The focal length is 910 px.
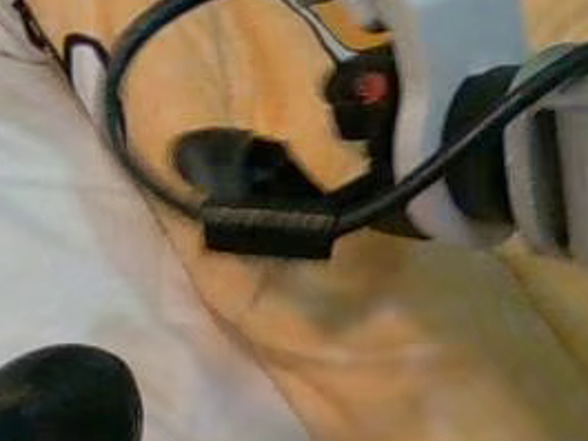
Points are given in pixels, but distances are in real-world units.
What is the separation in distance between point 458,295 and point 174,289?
0.386 feet

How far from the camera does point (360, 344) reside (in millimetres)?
318

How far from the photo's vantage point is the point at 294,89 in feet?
1.361

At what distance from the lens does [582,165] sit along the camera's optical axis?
8.63 inches

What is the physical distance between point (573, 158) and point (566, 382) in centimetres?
14.9

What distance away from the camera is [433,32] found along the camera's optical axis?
0.790ft

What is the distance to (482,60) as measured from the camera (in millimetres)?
252

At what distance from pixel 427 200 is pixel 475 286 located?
0.099 m

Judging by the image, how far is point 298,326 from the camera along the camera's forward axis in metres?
0.332

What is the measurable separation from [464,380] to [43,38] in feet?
0.920

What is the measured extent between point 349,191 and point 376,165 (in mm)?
12

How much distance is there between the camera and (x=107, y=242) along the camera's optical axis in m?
0.397

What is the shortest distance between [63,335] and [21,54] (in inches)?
8.40

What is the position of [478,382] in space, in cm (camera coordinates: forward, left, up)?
(31.5, -6.6, -5.8)

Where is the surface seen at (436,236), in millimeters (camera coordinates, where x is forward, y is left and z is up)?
(268, -42, -5)

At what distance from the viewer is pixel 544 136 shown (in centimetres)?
22.9

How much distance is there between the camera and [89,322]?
1.180 feet

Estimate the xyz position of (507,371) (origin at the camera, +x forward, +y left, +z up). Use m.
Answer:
(0.326, -0.079, -0.056)
